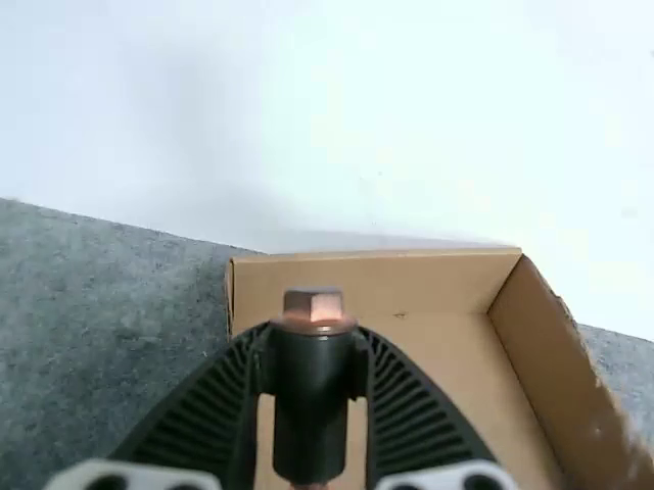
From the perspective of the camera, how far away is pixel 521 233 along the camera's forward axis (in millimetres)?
260

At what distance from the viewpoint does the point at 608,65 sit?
193 mm

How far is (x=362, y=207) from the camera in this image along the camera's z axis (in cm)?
26.2

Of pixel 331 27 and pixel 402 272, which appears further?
pixel 402 272

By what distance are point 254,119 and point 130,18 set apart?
68 millimetres

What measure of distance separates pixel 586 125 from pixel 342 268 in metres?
0.13

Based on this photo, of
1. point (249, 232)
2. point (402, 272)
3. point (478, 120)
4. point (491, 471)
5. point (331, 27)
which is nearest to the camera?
point (491, 471)

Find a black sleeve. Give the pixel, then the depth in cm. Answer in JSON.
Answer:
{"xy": [310, 398], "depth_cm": 10.6}

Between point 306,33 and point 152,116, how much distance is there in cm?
9.3

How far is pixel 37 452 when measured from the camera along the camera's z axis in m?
0.19

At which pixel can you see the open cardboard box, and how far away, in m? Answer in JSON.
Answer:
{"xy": [429, 305], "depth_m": 0.272}

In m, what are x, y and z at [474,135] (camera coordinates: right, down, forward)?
(0.065, -0.053, 0.223)

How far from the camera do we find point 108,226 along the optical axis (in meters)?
0.28

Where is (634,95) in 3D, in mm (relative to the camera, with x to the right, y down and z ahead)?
(127, -65, 200)

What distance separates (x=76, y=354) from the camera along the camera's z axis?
223 mm

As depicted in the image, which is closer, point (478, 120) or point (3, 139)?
point (478, 120)

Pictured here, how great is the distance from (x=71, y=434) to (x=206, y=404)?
0.496ft

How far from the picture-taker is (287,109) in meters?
0.23

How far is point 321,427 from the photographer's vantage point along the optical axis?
0.11 m
